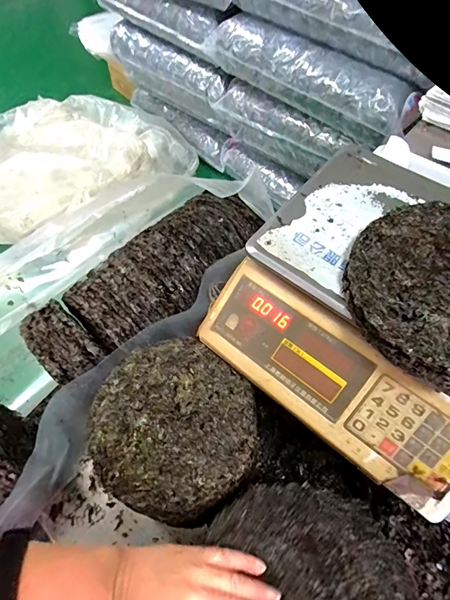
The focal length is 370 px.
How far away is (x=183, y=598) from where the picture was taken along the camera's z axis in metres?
0.281

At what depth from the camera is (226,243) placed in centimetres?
61.0

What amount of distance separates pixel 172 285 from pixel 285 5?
3.382 ft

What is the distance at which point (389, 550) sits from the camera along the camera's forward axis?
36.5 cm

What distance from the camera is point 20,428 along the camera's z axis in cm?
58.9

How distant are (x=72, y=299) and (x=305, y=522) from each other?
1.382ft

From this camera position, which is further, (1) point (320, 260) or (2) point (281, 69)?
(2) point (281, 69)

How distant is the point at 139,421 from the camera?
437 mm

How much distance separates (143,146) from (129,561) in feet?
5.242

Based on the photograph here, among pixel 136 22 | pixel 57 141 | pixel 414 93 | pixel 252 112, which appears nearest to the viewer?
pixel 414 93

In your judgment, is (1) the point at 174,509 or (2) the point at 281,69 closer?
(1) the point at 174,509

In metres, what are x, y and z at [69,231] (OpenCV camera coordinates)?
(-0.241, -0.106, 0.572)

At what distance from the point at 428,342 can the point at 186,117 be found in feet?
5.920

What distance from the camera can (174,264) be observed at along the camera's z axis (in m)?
0.568

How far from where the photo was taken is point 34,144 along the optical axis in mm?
1760

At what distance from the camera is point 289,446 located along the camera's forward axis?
0.554 meters

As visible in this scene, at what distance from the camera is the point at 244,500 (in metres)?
0.388

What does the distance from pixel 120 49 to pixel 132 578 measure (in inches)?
77.36

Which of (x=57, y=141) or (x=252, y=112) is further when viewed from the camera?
(x=57, y=141)

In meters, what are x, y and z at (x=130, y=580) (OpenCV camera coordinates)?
(-0.077, 0.230, 0.301)

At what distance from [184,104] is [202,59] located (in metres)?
0.294

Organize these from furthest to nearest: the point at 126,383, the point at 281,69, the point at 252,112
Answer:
the point at 252,112 → the point at 281,69 → the point at 126,383

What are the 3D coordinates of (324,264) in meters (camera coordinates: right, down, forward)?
(0.111, -0.040, 0.412)
